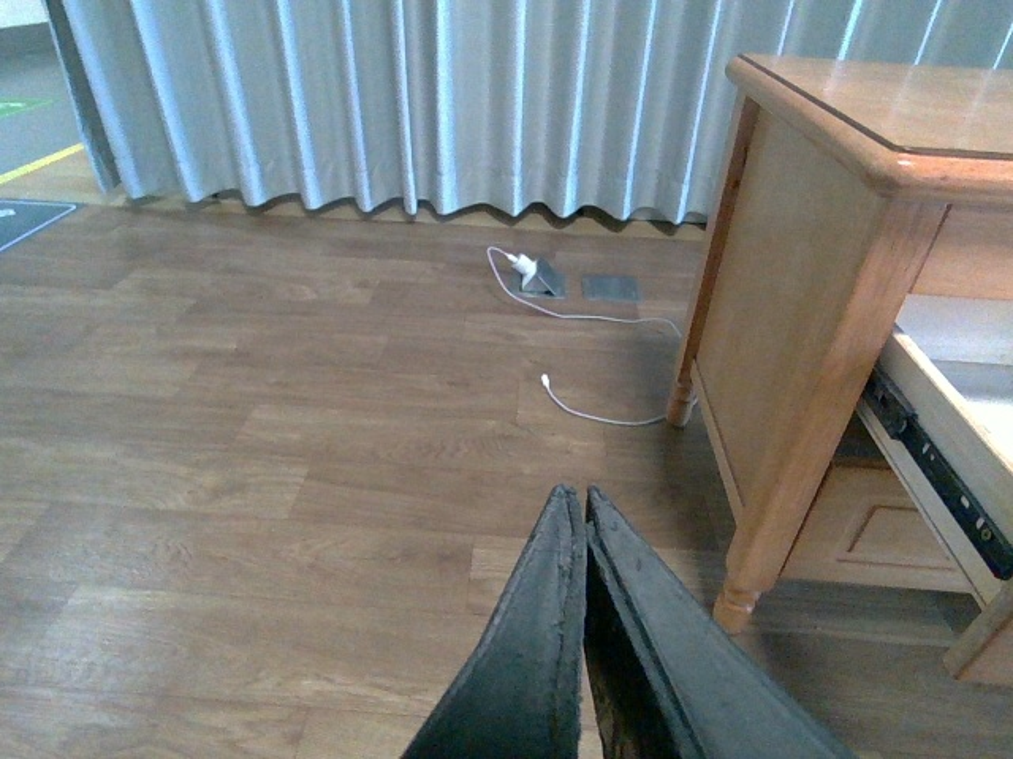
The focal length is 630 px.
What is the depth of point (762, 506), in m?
0.569
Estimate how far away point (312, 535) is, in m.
0.800
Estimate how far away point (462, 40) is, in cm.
144.8
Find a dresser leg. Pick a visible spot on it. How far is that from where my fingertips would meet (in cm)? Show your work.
Where the fingertips would meet: at (570, 503), depth: about 10.2 cm
Dresser leg: at (733, 607), depth: about 65.8 cm
Forward = object depth - fingertip depth = 65.8 - 10.2 = 55.6 cm
Right of the fingertips: about 22.7 cm
Down from the fingertips: about 21.2 cm
Straight-line distance = sqrt(forward^2 + right^2 + down^2) = sqrt(55.6^2 + 22.7^2 + 21.2^2) = 63.7 cm
